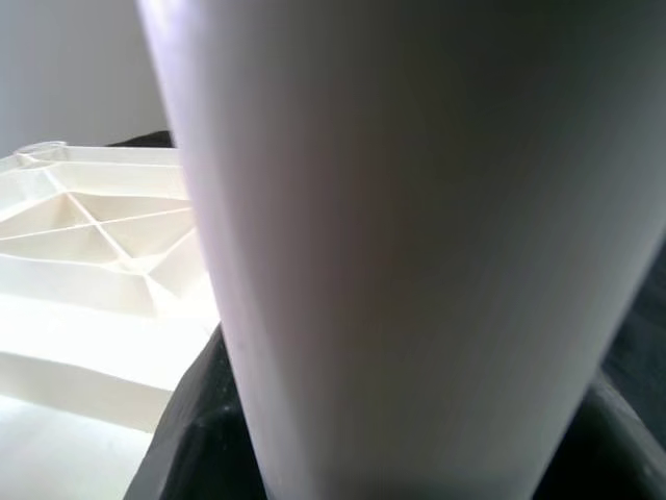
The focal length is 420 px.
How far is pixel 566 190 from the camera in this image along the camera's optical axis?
45mm

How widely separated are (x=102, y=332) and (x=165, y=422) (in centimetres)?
18.7

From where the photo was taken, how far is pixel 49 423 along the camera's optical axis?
17.2 cm

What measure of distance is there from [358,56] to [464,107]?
11 mm

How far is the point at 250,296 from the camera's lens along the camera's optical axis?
0.055m

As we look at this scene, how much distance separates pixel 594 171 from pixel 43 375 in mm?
229

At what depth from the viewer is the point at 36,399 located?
0.184m

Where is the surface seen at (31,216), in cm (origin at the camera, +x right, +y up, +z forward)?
(-23.4, 2.3, 32.7)

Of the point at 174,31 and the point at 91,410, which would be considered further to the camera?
the point at 91,410

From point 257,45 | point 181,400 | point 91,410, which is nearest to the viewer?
point 257,45

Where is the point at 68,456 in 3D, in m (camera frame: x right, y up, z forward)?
(-0.100, -0.080, 0.159)

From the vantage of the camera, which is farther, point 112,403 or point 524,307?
point 112,403

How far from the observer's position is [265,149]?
4.5 cm

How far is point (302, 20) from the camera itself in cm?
3.9

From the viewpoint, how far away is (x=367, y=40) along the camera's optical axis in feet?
0.127

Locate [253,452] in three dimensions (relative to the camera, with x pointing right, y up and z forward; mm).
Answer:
(-12, -32, 65)

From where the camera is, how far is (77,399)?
182 millimetres

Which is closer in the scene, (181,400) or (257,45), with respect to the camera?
(257,45)

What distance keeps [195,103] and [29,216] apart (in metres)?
0.353

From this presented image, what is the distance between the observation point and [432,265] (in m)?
0.047

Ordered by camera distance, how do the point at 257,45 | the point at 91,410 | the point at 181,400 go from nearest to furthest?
the point at 257,45, the point at 181,400, the point at 91,410

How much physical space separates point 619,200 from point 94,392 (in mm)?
206

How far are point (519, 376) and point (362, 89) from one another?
4.2 cm
